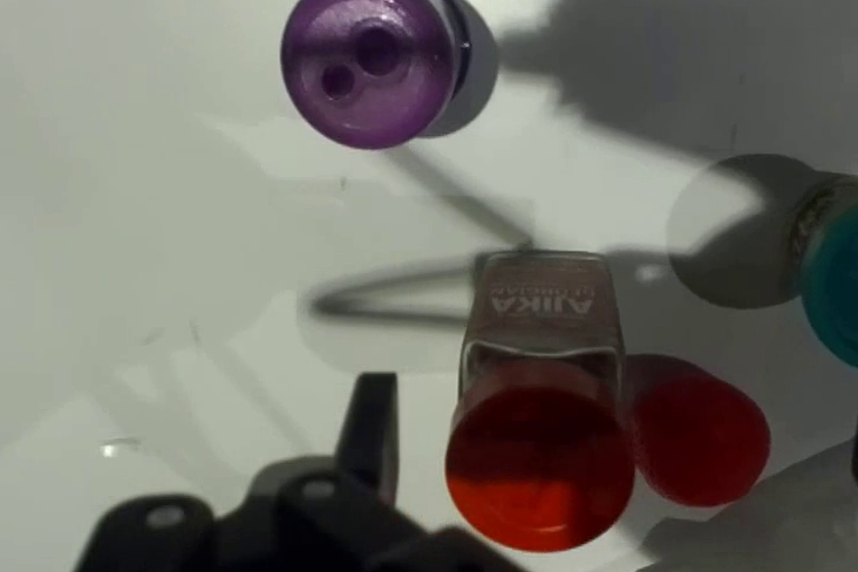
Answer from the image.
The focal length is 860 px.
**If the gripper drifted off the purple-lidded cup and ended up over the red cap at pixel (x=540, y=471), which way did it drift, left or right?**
Right

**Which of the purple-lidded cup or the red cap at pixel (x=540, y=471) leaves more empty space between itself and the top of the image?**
The red cap

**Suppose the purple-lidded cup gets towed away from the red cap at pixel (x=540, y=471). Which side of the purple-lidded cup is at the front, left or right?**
Left

